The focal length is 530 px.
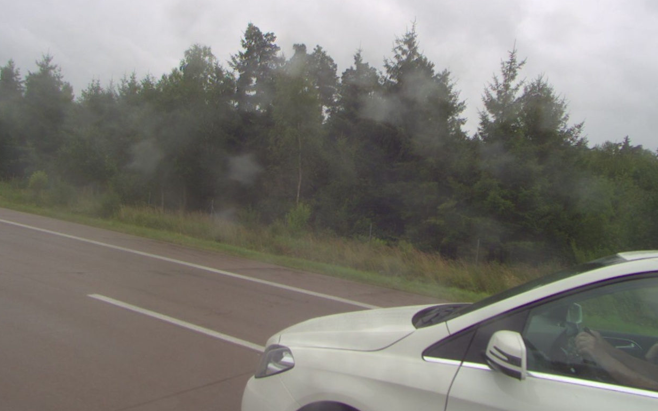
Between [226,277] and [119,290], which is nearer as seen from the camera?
[119,290]

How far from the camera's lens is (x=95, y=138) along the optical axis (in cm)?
4217

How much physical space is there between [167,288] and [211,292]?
684 millimetres

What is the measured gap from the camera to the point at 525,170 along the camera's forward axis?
24.3 m

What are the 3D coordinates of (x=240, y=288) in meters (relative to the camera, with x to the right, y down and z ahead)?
(-1.56, 1.41, 9.25)

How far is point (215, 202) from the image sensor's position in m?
33.2

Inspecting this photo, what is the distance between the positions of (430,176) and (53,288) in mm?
21398

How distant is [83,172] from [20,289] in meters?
37.4

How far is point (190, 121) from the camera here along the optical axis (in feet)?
106

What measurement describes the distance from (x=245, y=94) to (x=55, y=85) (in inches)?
1135

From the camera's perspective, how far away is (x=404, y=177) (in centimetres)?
3081

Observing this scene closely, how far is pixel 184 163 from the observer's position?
32.6 metres

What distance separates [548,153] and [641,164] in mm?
6414

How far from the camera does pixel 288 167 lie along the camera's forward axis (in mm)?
29247

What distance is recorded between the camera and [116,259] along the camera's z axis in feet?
34.9

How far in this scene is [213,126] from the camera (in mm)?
36490

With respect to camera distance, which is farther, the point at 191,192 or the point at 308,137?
the point at 191,192

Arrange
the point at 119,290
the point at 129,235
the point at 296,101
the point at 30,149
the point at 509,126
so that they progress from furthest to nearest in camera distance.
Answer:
the point at 30,149, the point at 296,101, the point at 509,126, the point at 129,235, the point at 119,290

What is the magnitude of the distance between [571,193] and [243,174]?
1848 centimetres

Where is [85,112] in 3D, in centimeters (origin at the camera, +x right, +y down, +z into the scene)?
(-2223, -818, 4815)

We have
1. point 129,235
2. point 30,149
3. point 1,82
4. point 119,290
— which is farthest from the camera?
point 1,82

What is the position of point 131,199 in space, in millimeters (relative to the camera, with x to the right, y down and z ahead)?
(-13964, -446, 37247)

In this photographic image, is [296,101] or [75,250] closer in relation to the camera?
[75,250]
